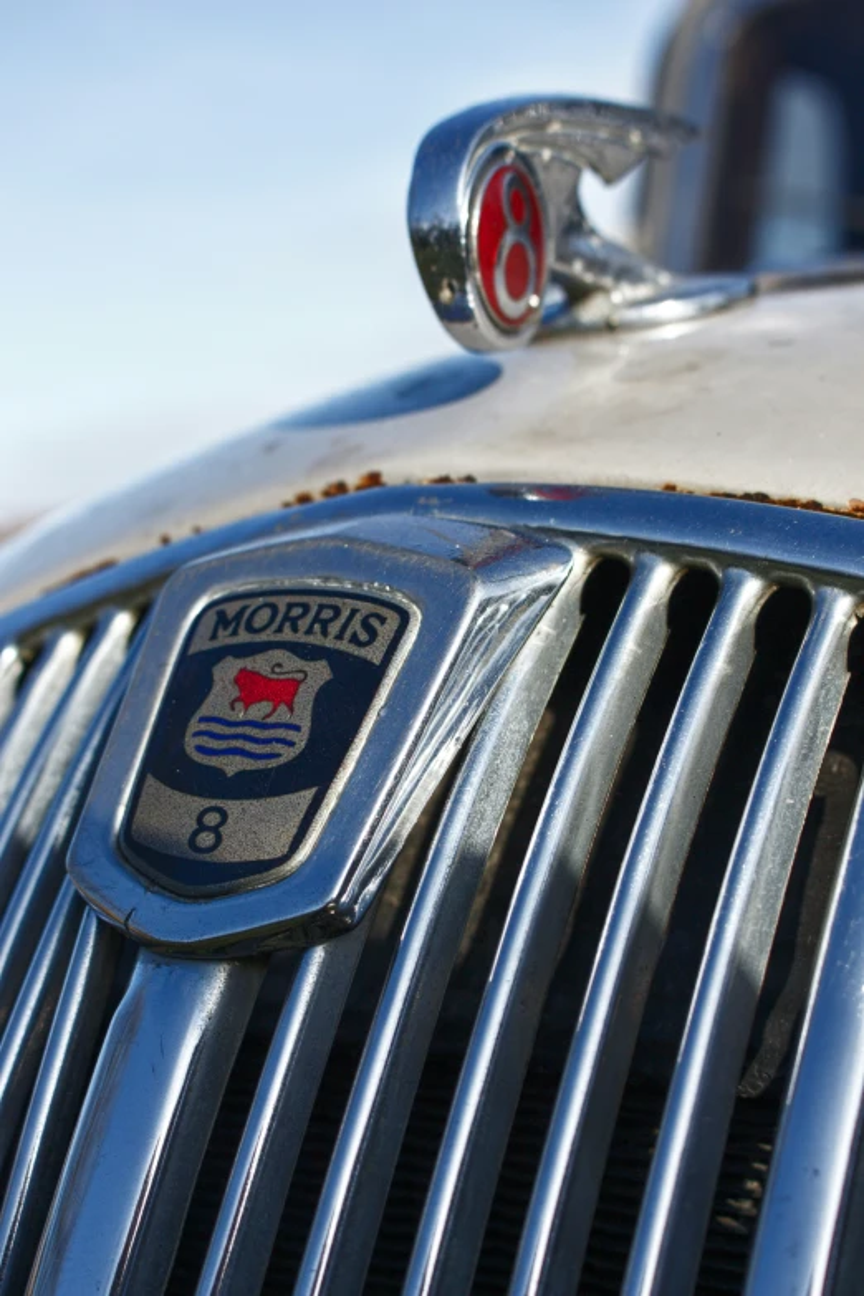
- less depth (the shield emblem at 255,712 vs pixel 300,484): the shield emblem at 255,712
- distance camera to the red enamel 8 emblem at 510,245: 577 millimeters
- measured depth of pixel 298,1060: 465 millimeters
- lens-to-pixel 277,563 distance: 526 millimeters
- pixel 158,712 camera distance: 518 millimeters
